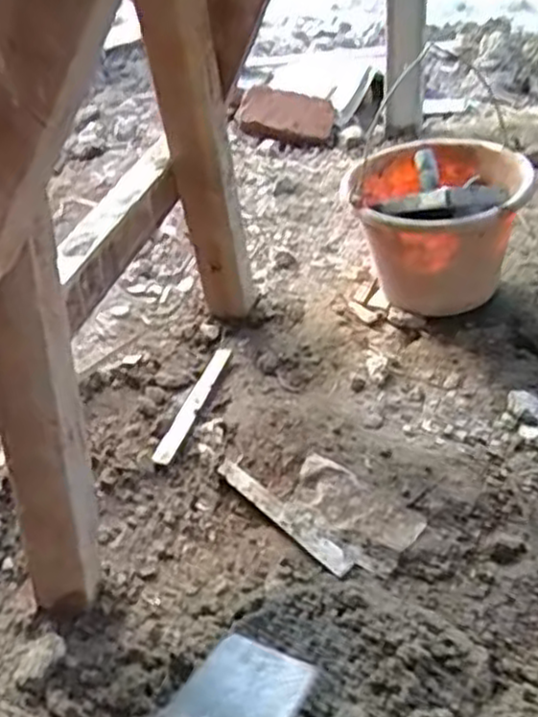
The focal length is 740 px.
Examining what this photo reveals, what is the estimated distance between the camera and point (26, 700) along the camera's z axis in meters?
0.66

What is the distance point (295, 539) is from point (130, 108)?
114.7cm

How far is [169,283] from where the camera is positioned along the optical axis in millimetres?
1149

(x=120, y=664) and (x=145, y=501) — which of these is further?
(x=145, y=501)

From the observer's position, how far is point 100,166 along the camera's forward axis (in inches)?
55.74

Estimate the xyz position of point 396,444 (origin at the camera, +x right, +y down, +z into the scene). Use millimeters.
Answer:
(145, 98, 823)

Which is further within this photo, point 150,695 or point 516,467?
point 516,467

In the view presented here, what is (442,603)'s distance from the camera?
26.69 inches

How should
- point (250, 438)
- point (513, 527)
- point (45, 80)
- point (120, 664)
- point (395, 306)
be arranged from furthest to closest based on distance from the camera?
point (395, 306) → point (250, 438) → point (513, 527) → point (120, 664) → point (45, 80)

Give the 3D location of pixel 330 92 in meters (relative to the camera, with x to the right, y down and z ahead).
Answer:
(0.139, -0.589, 1.666)

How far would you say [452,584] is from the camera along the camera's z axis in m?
0.69

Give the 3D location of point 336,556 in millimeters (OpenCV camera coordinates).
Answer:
(67, 195, 718)

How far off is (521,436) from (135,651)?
18.47 inches

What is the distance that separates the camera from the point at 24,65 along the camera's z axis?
1.379ft

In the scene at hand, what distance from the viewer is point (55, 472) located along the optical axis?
619 mm

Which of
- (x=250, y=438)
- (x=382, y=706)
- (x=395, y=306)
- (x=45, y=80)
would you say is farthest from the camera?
(x=395, y=306)

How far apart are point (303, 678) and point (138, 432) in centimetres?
39.5

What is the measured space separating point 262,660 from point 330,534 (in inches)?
7.45

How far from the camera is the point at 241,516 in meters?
0.79

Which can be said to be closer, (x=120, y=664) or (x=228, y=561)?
(x=120, y=664)

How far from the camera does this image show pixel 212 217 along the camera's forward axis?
0.91 metres

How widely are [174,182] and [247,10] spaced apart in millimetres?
219

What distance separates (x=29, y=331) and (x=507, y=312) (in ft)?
2.16
